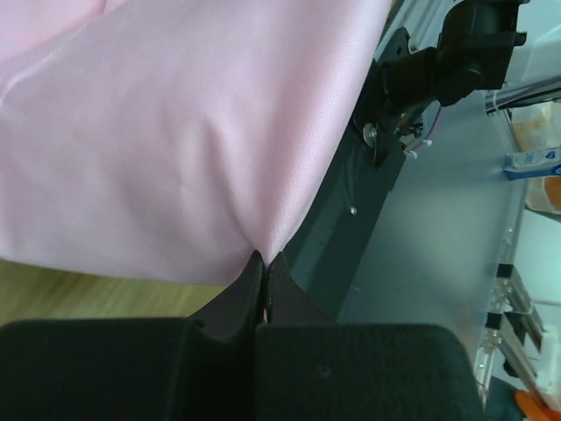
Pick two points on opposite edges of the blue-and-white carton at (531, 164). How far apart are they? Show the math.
Physical size ≈ 5.2 cm
Opposite edges: (530, 152), (533, 176)
Size in pixels = √((533 − 530)² + (176 − 152)²) = 24 px
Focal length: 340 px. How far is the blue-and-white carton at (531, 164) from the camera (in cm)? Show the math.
Distance from the camera = focal length × physical size / size in pixels = 340 × 5.2 / 24 = 73.7 cm
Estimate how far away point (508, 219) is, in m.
0.742
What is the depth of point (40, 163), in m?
0.191
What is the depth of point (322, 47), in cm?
14.9
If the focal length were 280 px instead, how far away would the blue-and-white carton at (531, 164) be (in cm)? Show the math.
Distance from the camera = focal length × physical size / size in pixels = 280 × 5.2 / 24 = 60.7 cm
